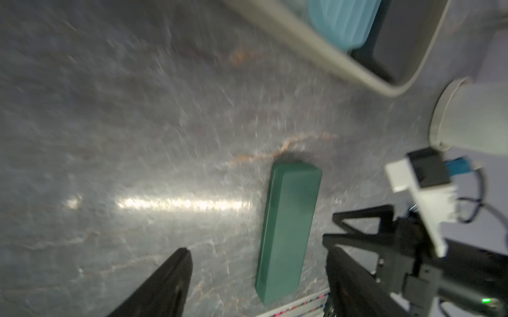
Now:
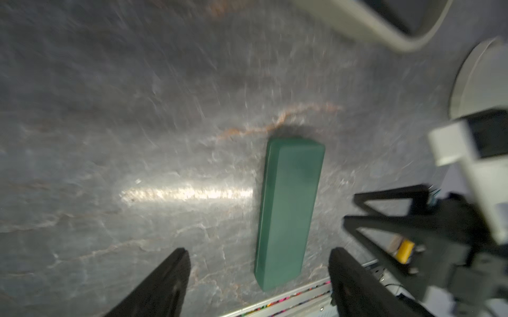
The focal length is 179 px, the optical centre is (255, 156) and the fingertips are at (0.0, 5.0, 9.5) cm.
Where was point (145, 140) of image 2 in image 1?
[169, 165]
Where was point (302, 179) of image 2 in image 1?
[301, 199]
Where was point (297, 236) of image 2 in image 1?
[296, 251]
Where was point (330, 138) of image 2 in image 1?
[327, 162]
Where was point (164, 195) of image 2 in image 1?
[181, 214]
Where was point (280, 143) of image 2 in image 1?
[283, 168]
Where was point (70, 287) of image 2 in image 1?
[89, 300]
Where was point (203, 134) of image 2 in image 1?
[219, 159]
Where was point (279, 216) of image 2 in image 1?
[281, 234]
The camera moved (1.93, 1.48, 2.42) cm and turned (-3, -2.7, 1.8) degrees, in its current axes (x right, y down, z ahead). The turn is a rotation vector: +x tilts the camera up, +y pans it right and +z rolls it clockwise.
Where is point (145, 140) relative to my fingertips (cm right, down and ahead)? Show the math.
Match in image 1: (169, 165)
Lens distortion: small
With the camera's turn undone = (169, 165) rotated by (3, 2.7, -1.8) degrees = (179, 158)
Parallax in x = 179 − 145 = 34 px
Pixels from centre = 179 − 255 = -76 px
Depth = (focal length × move right − pixels from centre × move ahead) ÷ parallax = (179 × 1.93 − (-76) × 2.42) ÷ 34 = (345.47 − (-183.92)) ÷ 34 = 529.39 ÷ 34 = 15.6 cm
Right of the camera = (x − centre x) × depth ÷ focal length = (145 − 255) × 15.6 ÷ 179 = -9.6 cm
Down from the camera = (y − centre y) × depth ÷ focal length = (140 − 156) × 15.6 ÷ 179 = -1.4 cm
Offset = (right, down, depth) − fingertips = (-9.6, -1.4, 15.6) − (0.0, 5.0, 9.5) = (-9.6, -6.4, 6.1) cm
Between the fingers? no
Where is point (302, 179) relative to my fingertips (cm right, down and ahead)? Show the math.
Match in image 1: (301, 199)
Lens distortion: small
With the camera's turn undone = (301, 199) rotated by (3, 2.7, -1.8) degrees = (311, 188)
Parallax in x = 311 − 302 = 9 px, too small to triangulate
Estimated depth ≈ 21.7 cm
Right of the camera ≈ 5.6 cm
Down from the camera ≈ 2.6 cm
Offset = (right, down, depth) − fingertips = (5.6, 2.6, 21.7) − (0.0, 5.0, 9.5) = (5.6, -2.4, 12.2) cm
Between the fingers? no
